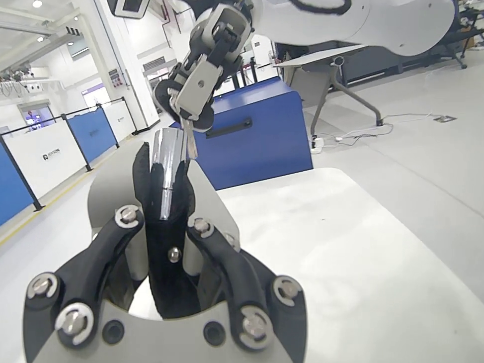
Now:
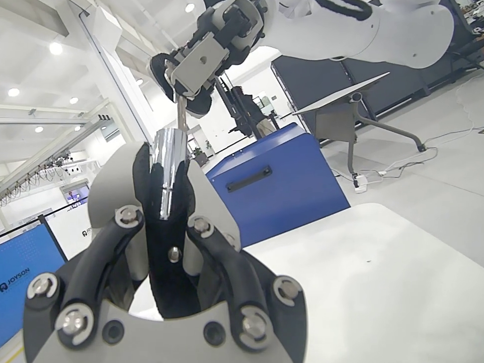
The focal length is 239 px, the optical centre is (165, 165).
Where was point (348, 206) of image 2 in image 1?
[311, 167]
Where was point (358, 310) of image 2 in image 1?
[310, 260]
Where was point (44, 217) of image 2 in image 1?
[1, 135]
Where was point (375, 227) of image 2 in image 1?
[335, 191]
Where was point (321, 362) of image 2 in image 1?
hidden
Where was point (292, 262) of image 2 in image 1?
[256, 212]
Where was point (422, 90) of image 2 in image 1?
[396, 67]
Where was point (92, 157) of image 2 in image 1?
[55, 76]
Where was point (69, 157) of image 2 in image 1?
[29, 72]
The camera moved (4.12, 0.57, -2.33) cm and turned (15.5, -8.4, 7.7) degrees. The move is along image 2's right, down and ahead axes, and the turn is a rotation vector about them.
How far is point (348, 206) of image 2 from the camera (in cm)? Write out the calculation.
Same point in image 1: (311, 167)
Lens distortion: too large to triangulate
Estimated depth ≈ 61.9 cm
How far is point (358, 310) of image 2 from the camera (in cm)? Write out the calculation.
Same point in image 1: (310, 260)
Lens distortion: too large to triangulate
Estimated depth ≈ 30.9 cm
